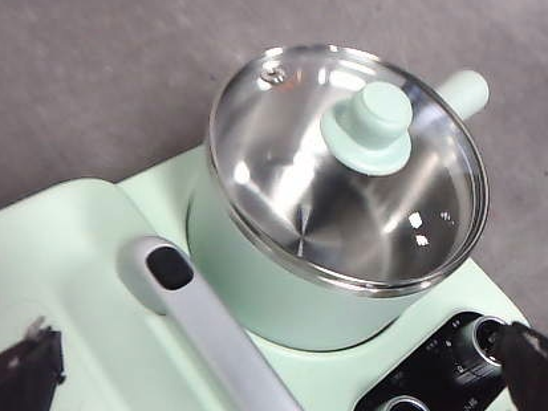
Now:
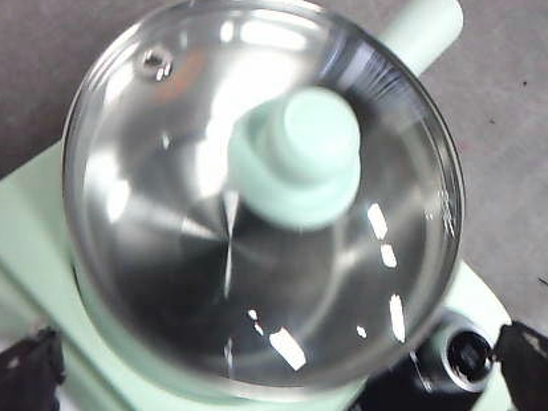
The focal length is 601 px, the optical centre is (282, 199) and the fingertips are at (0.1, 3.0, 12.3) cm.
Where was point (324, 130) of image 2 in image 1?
[388, 104]
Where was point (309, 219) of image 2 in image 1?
[374, 168]
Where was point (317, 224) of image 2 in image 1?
[379, 173]
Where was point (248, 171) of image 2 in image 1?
[335, 135]
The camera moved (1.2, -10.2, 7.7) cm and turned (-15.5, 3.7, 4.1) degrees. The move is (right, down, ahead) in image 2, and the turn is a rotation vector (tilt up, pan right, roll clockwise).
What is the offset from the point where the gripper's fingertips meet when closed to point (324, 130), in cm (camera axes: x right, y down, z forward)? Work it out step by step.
Match in image 1: (388, 104)
Lens distortion: small
Corrected for the turn = (388, 104) rotated by (15.5, -3.7, -4.1) degrees = (342, -80)
Parallax in y = -80 - 130 = -210 px
Pixels from centre = -80 - 199 = -279 px
Depth = (focal length * move down - pixels from centre * move ahead) / parallax = (601 * (-10.2) - (-279) * 7.7) / (-210) = (-6130.2 - (-2148.3)) / (-210) = -3981.9 / (-210) = 19.0 cm
Right of the camera = (x - centre x) * depth / focal length = (324 - 282) * 19.0 / 601 = 1.3 cm
Down from the camera = (y - centre y) * depth / focal length = (130 - 199) * 19.0 / 601 = -2.2 cm
From the fingertips = (right, down, depth) - fingertips = (1.3, -2.2, 19.0) - (0.1, 3.0, 12.3) = (1.2, -5.2, 6.7) cm
Between the fingers? no
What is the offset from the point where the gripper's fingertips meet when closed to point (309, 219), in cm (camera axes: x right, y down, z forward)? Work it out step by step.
Match in image 1: (374, 168)
Lens distortion: small
Corrected for the turn = (374, 168) rotated by (15.5, -3.7, -4.1) degrees = (330, -6)
Parallax in y = -6 - 219 = -225 px
Pixels from centre = -6 - 199 = -205 px
Depth = (focal length * move down - pixels from centre * move ahead) / parallax = (601 * (-10.2) - (-205) * 7.7) / (-225) = (-6130.2 - (-1578.5)) / (-225) = -4551.7 / (-225) = 20.2 cm
Right of the camera = (x - centre x) * depth / focal length = (309 - 282) * 20.2 / 601 = 0.9 cm
Down from the camera = (y - centre y) * depth / focal length = (219 - 199) * 20.2 / 601 = 0.7 cm
From the fingertips = (right, down, depth) - fingertips = (0.9, 0.7, 20.2) - (0.1, 3.0, 12.3) = (0.8, -2.3, 7.9) cm
Between the fingers? no
